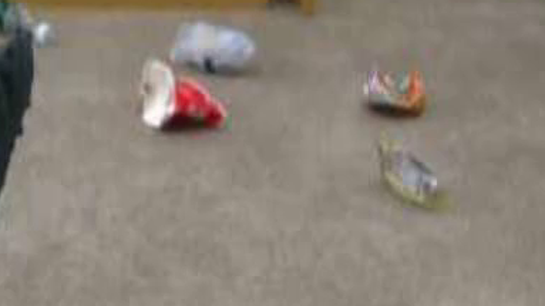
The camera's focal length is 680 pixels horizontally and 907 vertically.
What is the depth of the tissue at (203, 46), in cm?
125.3
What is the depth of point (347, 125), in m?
1.118
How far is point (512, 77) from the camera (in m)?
1.342
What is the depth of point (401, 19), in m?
1.584
